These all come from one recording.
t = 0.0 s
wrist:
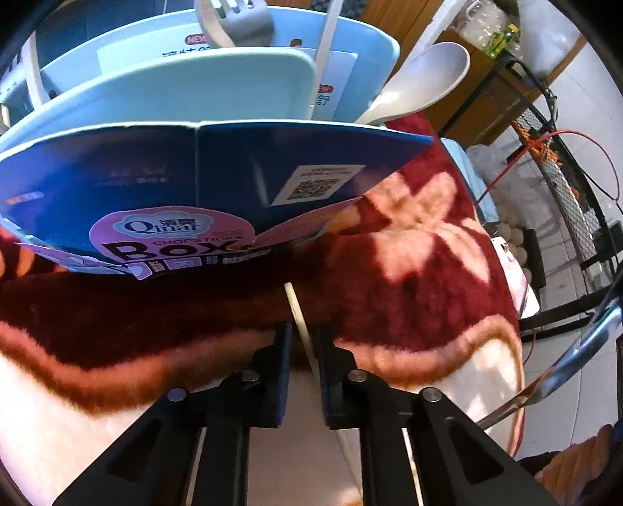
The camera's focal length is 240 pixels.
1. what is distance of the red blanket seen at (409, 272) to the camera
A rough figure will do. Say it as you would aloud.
Six inches
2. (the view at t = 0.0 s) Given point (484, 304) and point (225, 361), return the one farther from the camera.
Point (484, 304)
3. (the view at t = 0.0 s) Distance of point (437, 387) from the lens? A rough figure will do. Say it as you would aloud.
Five inches
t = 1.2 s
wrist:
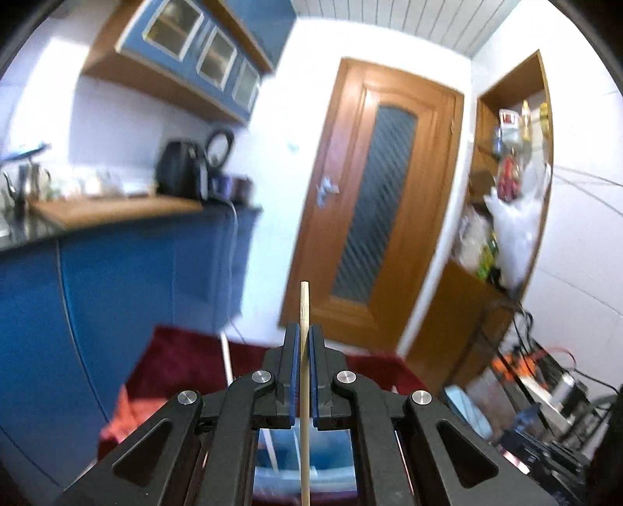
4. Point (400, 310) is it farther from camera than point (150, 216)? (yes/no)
Yes
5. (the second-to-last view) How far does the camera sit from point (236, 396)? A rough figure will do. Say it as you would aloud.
Three inches
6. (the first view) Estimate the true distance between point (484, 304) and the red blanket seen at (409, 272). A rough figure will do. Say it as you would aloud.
Four inches
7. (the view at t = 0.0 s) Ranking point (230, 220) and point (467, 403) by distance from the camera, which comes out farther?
Point (467, 403)
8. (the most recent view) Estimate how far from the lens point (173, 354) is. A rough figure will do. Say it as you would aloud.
Fifteen inches
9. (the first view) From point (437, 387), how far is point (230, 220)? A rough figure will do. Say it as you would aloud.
Six inches
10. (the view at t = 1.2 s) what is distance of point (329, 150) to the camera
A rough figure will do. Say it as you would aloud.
Fifty-two inches
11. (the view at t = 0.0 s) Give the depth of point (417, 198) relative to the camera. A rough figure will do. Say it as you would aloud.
Eight inches
